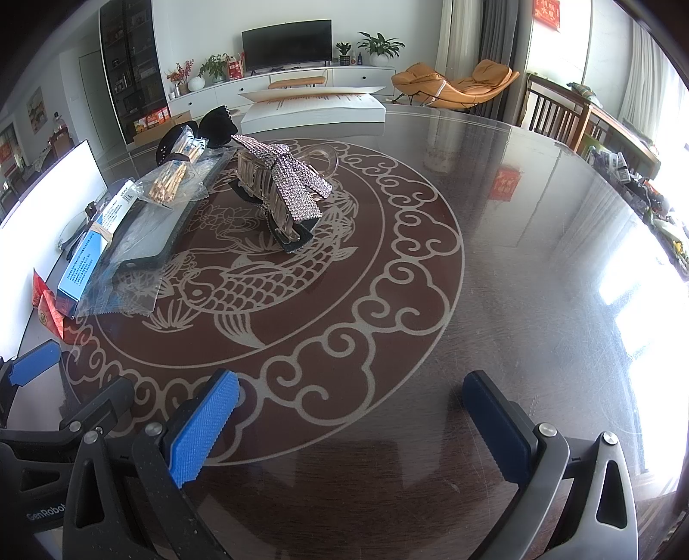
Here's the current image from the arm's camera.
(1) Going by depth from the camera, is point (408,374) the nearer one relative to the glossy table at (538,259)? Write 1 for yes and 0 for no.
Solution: 1
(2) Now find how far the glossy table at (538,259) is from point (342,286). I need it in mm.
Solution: About 150 millimetres, straight-line.
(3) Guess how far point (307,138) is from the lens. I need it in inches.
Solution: I'd say 10.9 inches.
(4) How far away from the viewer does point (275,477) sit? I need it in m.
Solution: 0.088 metres.
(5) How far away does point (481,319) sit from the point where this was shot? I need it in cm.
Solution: Around 13.2 centimetres.
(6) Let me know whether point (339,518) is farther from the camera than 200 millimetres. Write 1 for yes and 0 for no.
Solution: 0
